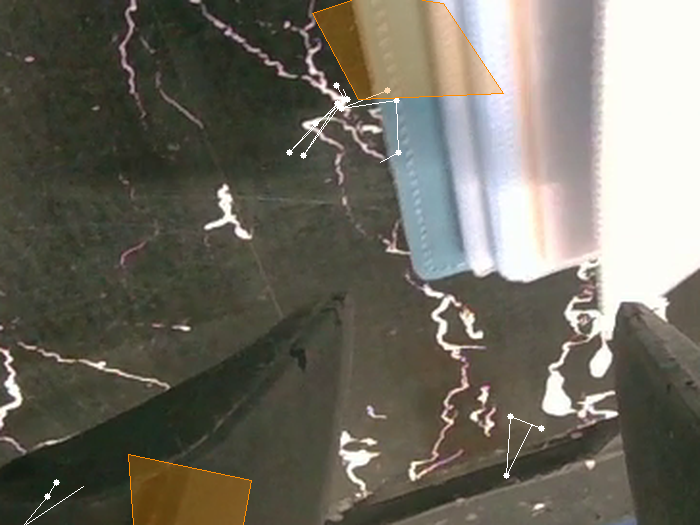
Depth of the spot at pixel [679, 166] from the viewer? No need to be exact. Estimated at 0.16 m.
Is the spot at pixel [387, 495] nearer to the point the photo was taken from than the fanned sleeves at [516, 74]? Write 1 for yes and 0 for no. 0
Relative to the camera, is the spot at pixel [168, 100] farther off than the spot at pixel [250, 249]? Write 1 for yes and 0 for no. 0
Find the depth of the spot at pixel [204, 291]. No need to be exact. Somewhere near 0.19 m.
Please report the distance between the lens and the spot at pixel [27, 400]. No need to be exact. Roughly 0.21 m from the viewpoint.
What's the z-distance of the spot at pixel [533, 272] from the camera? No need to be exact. 0.18 m or so.
